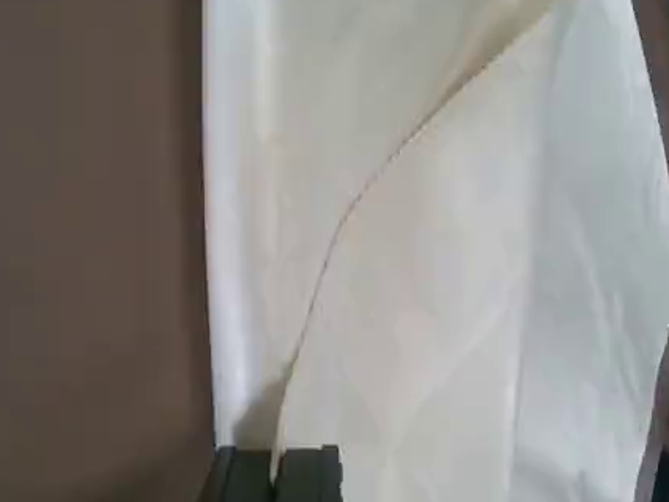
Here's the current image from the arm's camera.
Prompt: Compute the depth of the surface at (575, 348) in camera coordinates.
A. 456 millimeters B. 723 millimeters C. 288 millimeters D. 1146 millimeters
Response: A

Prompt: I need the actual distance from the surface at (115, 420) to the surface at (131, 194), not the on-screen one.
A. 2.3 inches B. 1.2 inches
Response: A

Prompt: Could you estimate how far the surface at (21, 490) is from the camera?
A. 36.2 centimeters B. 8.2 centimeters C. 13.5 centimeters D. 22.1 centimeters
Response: C

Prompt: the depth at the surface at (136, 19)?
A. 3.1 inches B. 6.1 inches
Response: B

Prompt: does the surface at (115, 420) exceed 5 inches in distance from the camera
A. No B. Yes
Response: B

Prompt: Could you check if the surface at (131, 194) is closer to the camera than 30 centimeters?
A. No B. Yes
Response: B

